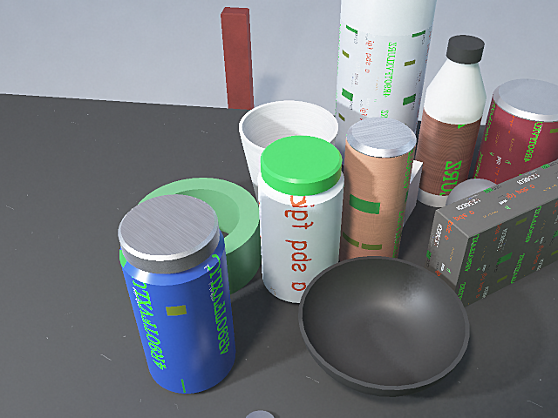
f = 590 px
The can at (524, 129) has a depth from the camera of 0.516 meters.
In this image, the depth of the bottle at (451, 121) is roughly 0.521 meters.
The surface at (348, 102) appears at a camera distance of 0.589 meters.
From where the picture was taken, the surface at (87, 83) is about 2.736 meters away.
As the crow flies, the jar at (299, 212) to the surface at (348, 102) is 0.208 meters.
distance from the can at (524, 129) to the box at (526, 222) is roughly 0.106 meters
